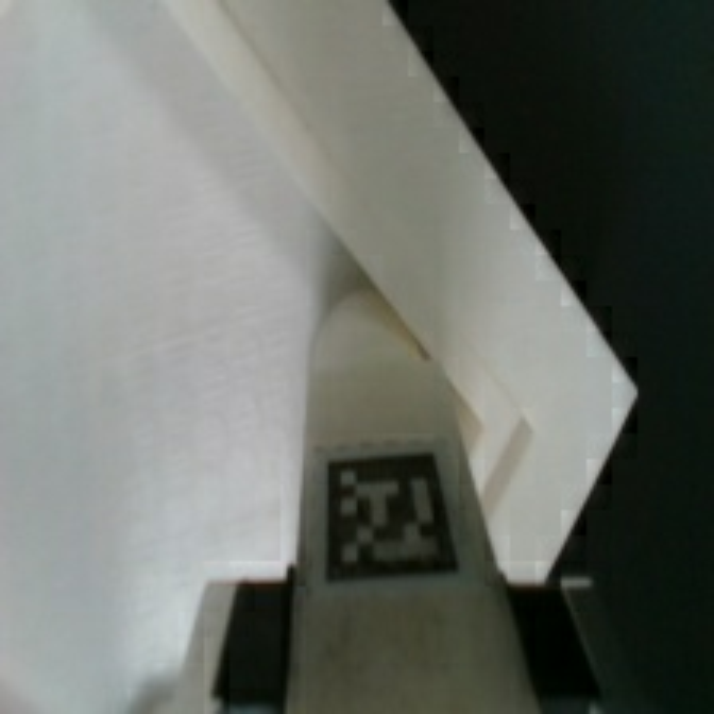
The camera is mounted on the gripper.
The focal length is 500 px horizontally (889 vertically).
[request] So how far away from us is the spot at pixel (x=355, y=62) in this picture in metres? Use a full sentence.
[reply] The distance between the lens and the spot at pixel (x=355, y=62) is 0.10 metres.
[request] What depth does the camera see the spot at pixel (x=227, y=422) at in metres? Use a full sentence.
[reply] Measured from the camera, the spot at pixel (x=227, y=422) is 0.14 metres away.
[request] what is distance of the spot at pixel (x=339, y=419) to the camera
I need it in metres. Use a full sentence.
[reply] The image puts the spot at pixel (x=339, y=419) at a depth of 0.09 metres.
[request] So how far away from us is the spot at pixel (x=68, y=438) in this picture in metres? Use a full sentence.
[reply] The spot at pixel (x=68, y=438) has a depth from the camera of 0.14 metres.
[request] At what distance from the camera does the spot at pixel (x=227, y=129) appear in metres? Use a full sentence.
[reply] Measured from the camera, the spot at pixel (x=227, y=129) is 0.13 metres away.
